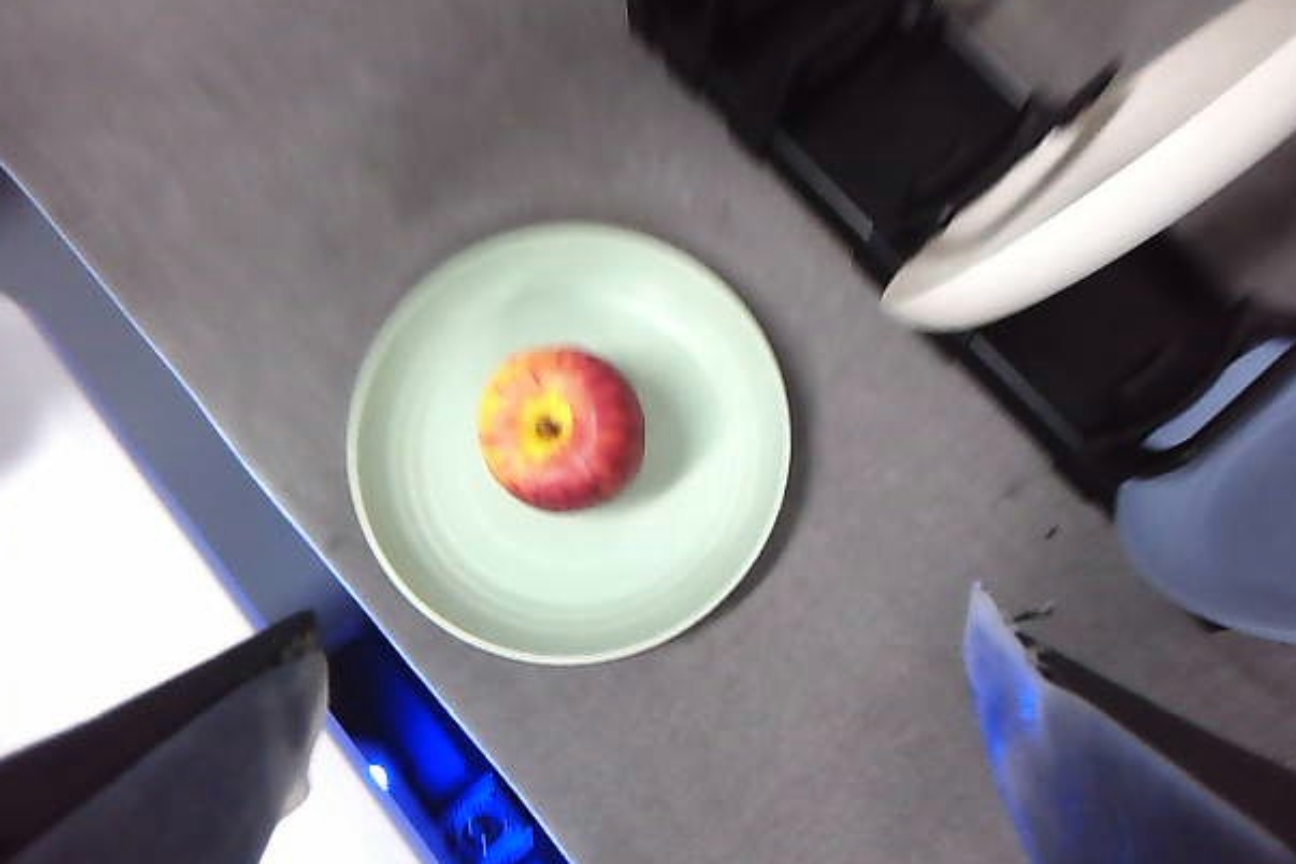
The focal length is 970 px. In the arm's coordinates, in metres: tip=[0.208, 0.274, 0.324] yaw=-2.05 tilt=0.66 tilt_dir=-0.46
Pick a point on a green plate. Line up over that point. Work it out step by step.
Green plate: at (671, 564)
Spot straight below the gripper: (653, 712)
Error right in the image ≈ 0.008 m
Error up in the image ≈ 0.064 m
Image right, in the arm's axes = (cos(yaw), sin(yaw)) = (cos(-2.05), sin(-2.05)) = (-0.461, -0.887)
Image up, in the arm's axes = (-sin(yaw), cos(yaw)) = (0.887, -0.461)
Move = error right · image right + error up · image up = 0.008 · (-0.461, -0.887) + 0.064 · (0.887, -0.461) = (0.053, -0.037) m
Target = tip + move = (0.208, 0.274) + (0.053, -0.037) = (0.261, 0.237) m
Distance to move = √(0.053² + (-0.037)²) = 0.065 m
Lined up to begin with (within 0.02 m)? 0.065 ≥ 0.02, so no
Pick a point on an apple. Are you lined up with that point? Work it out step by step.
Apple: at (559, 428)
Spot straight below the gripper: (653, 712)
Error right in the image ≈ -0.039 m
Error up in the image ≈ 0.107 m
Image right, in the arm's axes = (cos(yaw), sin(yaw)) = (cos(-2.05), sin(-2.05)) = (-0.461, -0.887)
Image up, in the arm's axes = (-sin(yaw), cos(yaw)) = (0.887, -0.461)
Move = error right · image right + error up · image up = -0.039 · (-0.461, -0.887) + 0.107 · (0.887, -0.461) = (0.113, -0.015) m
Target = tip + move = (0.208, 0.274) + (0.113, -0.015) = (0.321, 0.259) m
Distance to move = √(0.113² + (-0.015)²) = 0.114 m
Lined up (within 0.02 m)? 0.114 ≥ 0.02, so no
